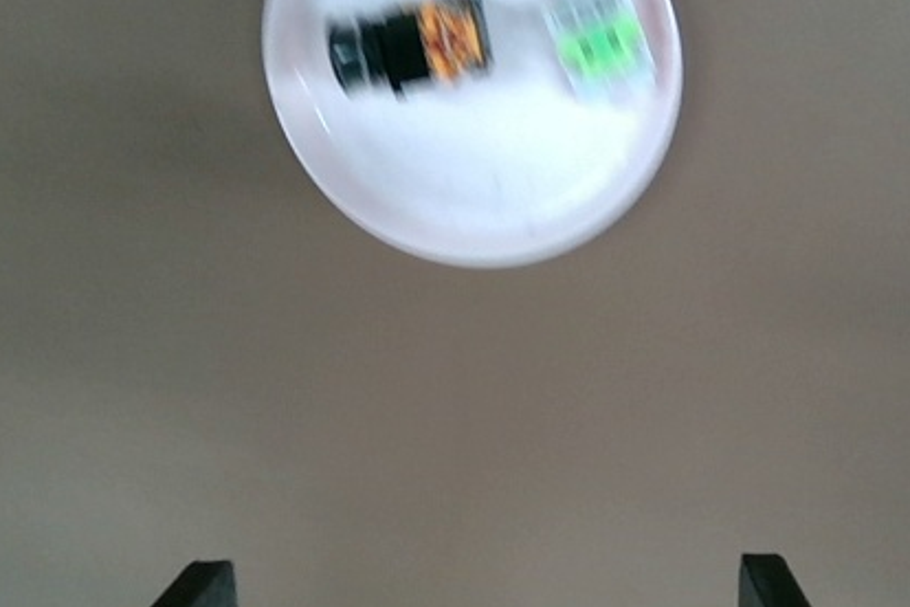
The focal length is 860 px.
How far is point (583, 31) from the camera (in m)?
0.35
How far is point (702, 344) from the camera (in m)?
0.45
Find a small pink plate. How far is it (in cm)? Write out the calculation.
Pixel: (475, 190)
Edges: (262, 53), (682, 53)
Size in the image = 682 - 262 = 420 px
Physical size: about 18.6 cm
Depth = focal length * physical size / size in the image = 860 * 18.6 / 420 = 38.1 cm
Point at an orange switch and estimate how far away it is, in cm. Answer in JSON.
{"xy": [414, 51], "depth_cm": 35.7}
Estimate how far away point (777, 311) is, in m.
0.43
